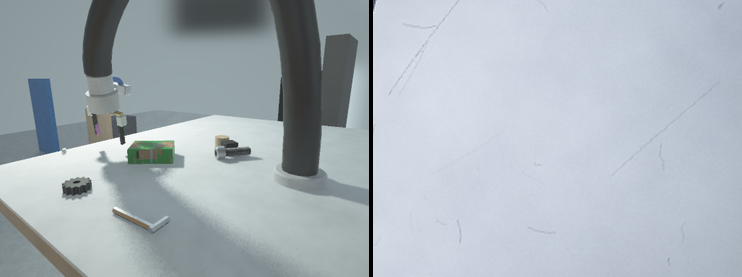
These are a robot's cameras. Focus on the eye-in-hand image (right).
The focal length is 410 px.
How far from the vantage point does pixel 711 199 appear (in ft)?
0.46

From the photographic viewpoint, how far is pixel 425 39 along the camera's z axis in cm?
16.0

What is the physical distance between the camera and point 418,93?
0.522ft

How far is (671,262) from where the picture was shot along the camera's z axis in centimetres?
14.0

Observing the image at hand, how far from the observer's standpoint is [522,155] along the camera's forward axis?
15.1 cm

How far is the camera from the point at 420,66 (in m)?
0.16
